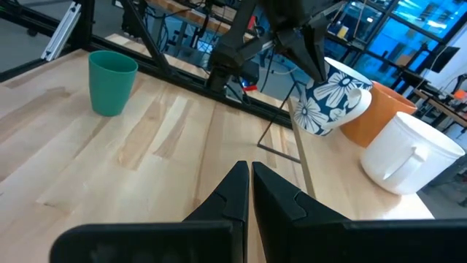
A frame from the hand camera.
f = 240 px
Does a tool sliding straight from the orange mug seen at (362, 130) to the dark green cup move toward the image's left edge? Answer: Yes.
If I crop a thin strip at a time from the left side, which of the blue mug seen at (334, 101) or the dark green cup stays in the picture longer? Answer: The blue mug.
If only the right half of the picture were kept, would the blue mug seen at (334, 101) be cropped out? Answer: No.
